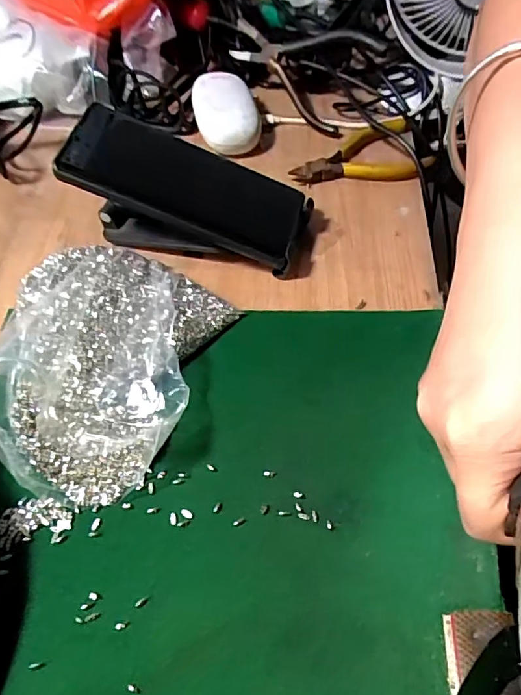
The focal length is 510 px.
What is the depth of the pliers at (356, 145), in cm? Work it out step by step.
Edges: (299, 183), (406, 157)
True span parallel to the image plane: about 9.7 cm
Span in the image = sqrt((406 - 299)^2 + (183 - 157)^2) = 110 px
Distance = focal length * true span / span in the image = 510 * 9.7 / 110 = 45.0 cm
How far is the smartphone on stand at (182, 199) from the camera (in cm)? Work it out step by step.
Edges: (69, 137), (302, 238)
True span parallel to the image plane: about 18.3 cm
Span in the image = sqrt((302 - 69)^2 + (238 - 137)^2) = 254 px
Distance = focal length * true span / span in the image = 510 * 18.3 / 254 = 36.7 cm
